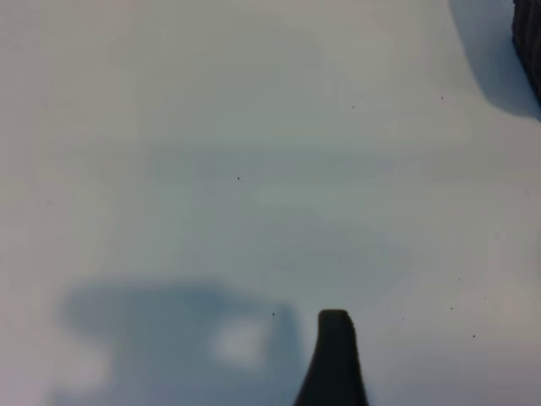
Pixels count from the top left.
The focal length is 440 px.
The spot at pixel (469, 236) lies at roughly 30.3 cm from the camera.
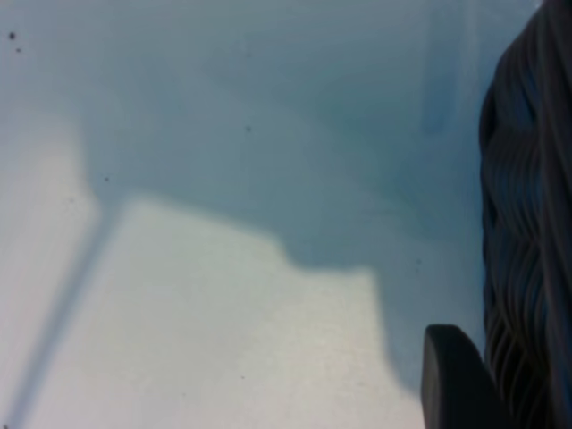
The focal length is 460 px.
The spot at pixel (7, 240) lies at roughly 13.5 cm from the camera.
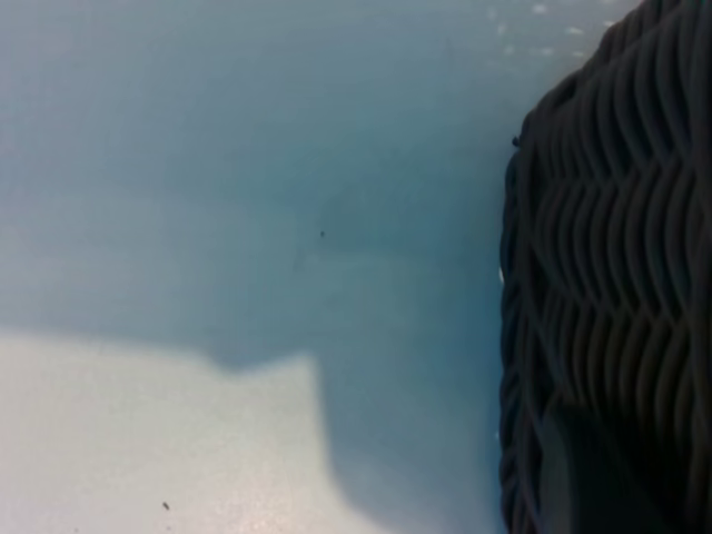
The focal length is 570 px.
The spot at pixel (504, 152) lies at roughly 16.1 cm from the camera.
